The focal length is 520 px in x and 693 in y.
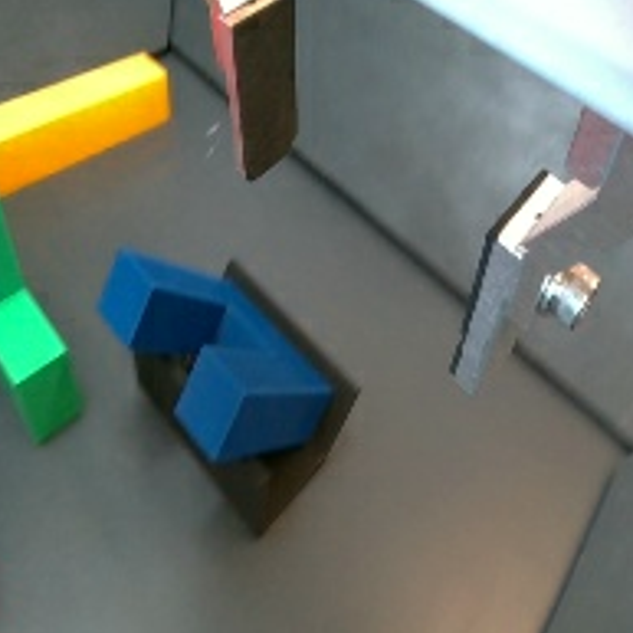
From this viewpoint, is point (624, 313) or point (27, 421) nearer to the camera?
point (27, 421)

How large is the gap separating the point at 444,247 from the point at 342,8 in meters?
0.208

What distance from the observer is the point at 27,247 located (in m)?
0.401

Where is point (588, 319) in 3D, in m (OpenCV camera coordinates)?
(0.209, 0.002, 0.389)

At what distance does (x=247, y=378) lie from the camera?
252mm

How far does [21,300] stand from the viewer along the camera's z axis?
0.314 metres

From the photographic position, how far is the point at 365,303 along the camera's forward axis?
0.417m

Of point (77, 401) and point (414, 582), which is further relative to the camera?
point (77, 401)

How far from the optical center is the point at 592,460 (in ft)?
1.187

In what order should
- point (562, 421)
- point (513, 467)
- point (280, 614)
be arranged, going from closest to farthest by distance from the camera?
point (280, 614) → point (513, 467) → point (562, 421)

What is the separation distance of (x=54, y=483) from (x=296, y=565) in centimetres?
14.8

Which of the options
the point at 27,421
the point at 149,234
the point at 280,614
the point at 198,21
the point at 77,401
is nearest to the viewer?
the point at 280,614

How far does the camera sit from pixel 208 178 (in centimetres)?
47.8

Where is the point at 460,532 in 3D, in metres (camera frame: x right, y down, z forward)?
(0.091, 0.103, 0.317)

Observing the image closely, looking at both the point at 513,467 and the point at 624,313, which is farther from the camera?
the point at 624,313

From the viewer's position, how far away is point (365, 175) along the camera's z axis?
0.476 metres

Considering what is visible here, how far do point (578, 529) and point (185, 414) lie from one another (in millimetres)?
261

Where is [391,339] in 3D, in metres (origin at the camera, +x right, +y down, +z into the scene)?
(0.059, 0.014, 0.400)

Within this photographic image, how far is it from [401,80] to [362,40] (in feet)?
0.171

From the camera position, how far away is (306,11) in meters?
0.519

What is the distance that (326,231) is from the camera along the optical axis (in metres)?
0.460

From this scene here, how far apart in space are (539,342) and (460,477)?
0.391 feet

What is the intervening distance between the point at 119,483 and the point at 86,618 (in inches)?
2.38
